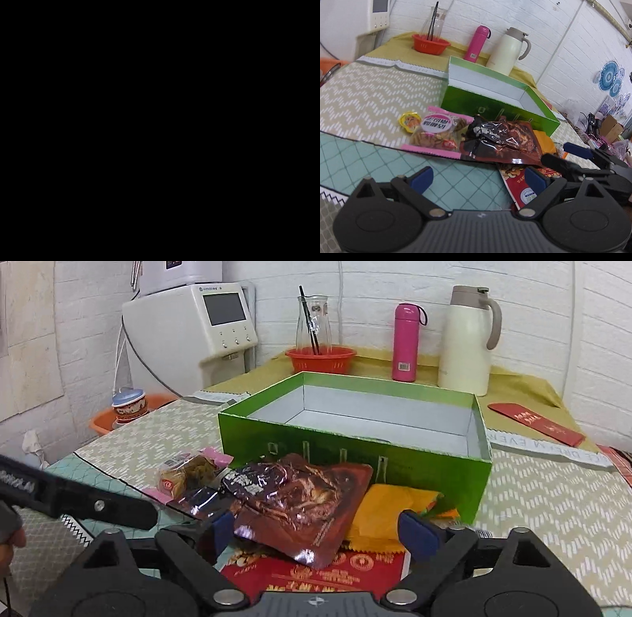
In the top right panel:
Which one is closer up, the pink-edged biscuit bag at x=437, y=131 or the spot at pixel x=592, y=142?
pink-edged biscuit bag at x=437, y=131
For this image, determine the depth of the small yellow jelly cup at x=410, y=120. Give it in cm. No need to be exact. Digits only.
23
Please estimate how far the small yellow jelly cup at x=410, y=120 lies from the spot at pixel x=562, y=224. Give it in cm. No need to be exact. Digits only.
23
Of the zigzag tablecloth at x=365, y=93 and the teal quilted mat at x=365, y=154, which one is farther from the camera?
zigzag tablecloth
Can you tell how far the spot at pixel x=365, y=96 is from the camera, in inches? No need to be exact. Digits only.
9
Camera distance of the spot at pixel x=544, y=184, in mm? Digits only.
98
